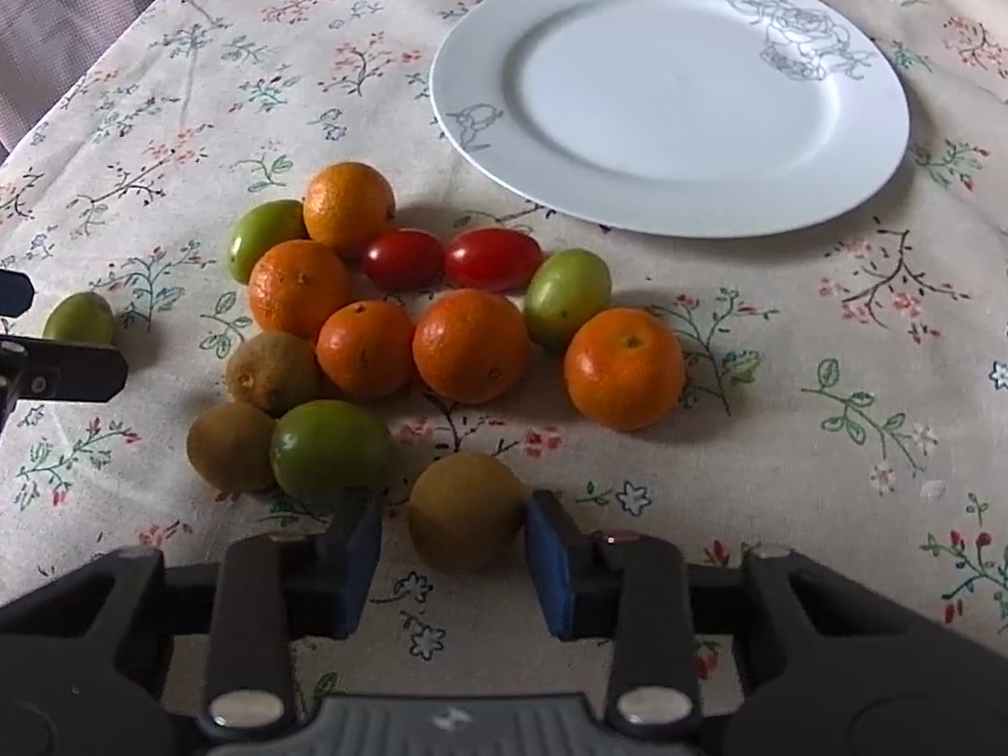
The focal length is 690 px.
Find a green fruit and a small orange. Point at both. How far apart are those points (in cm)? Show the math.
Green fruit: pixel (275, 222), depth ≈ 23.3 cm
Small orange: pixel (622, 365), depth ≈ 17.5 cm
Offset across the image ≈ 11.6 cm
Depth offset = 23.3 - 17.5 = 5.8 cm
Total distance = √(offset across the image² + depth offset²) = √(11.6² + 5.8²) = 13.0 cm
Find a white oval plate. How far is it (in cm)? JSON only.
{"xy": [647, 96], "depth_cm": 26.7}
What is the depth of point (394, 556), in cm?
17.6
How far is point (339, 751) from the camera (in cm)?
5.1
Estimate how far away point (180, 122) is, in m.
0.331
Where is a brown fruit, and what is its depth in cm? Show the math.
Pixel: (270, 373)
Opposite edges: (231, 393), (314, 352)
Apparent span = √((314 - 231)² + (393 - 352)²) = 93 px
Real span ≈ 2.8 cm
Depth = focal length · real span / apparent span = 690 · 2.8 / 93 = 20.8 cm
